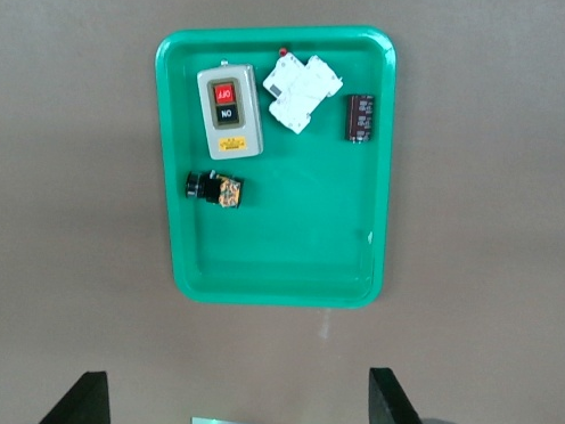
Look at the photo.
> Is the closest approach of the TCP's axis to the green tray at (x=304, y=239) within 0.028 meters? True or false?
false
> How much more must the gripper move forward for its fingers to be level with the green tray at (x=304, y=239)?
0.400 meters
